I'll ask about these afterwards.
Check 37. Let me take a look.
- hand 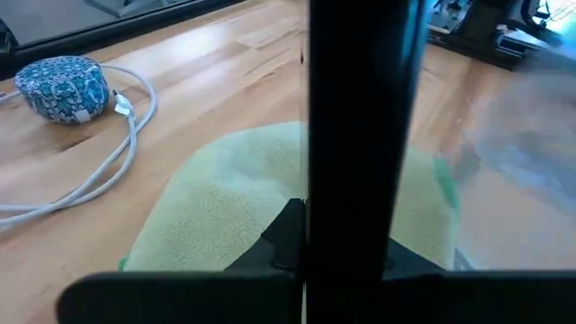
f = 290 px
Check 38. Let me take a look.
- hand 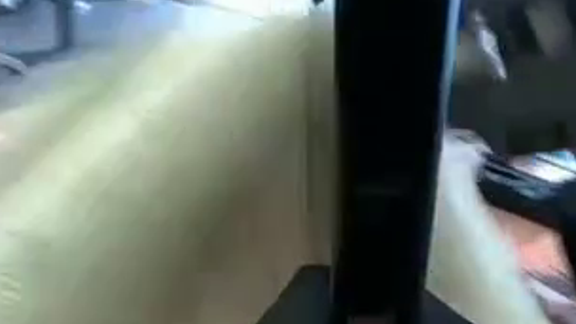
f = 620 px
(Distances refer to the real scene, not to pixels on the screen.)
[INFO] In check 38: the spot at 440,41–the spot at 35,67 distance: 329.8 cm.
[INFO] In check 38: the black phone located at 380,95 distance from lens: 6.4 cm.
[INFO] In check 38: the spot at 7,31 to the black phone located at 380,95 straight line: 373.0 cm.
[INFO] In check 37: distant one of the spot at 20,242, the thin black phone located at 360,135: The spot at 20,242.
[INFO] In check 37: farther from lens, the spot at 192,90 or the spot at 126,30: The spot at 126,30.
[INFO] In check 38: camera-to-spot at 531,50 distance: 15.9 cm.
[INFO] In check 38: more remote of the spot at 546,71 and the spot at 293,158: The spot at 546,71.
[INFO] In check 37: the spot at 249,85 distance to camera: 33.0 cm.
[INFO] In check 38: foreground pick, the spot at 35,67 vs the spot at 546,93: The spot at 546,93.
